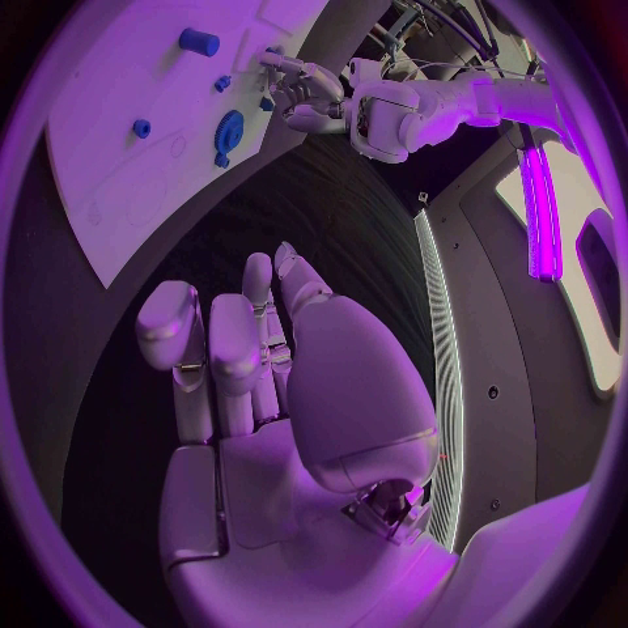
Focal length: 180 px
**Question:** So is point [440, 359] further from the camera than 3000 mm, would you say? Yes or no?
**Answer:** No

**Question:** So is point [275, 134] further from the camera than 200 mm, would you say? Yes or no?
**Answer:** Yes

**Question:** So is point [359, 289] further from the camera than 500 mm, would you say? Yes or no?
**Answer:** Yes

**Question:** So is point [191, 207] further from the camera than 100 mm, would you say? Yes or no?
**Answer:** Yes

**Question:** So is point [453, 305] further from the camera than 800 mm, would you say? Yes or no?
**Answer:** Yes

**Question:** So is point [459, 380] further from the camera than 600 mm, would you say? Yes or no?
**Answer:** Yes

